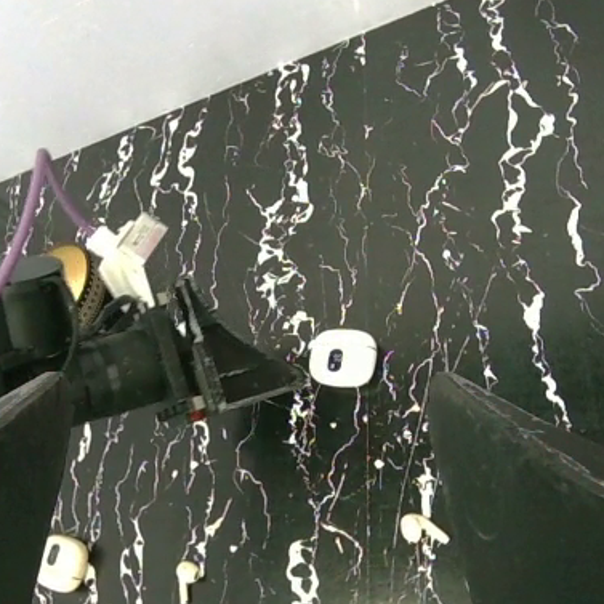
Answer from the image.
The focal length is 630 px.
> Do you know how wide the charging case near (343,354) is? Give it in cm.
roughly 5.3 centimeters
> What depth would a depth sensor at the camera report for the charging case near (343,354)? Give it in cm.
Depth: 48.7 centimeters.
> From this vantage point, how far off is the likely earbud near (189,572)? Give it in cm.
Maybe 50.0 centimeters.
